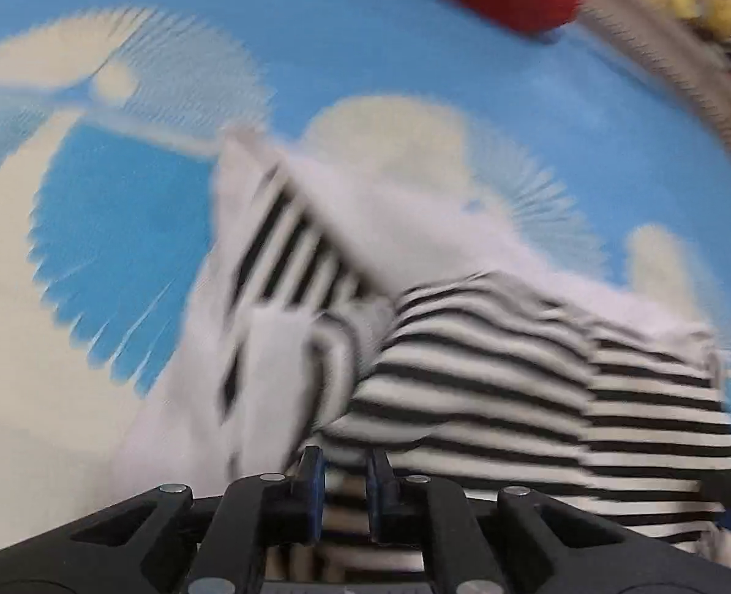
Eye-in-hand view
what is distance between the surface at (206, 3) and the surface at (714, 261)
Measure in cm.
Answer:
Approx. 60.2 centimeters.
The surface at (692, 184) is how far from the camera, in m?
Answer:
Approx. 0.516 meters.
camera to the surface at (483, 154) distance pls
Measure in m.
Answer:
Approx. 0.325 meters.
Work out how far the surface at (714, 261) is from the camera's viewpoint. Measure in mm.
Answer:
Approx. 435 millimeters.
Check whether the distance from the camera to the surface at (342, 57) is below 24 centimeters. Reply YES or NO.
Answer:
NO.
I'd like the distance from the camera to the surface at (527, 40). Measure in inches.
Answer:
Approx. 19.8 inches.
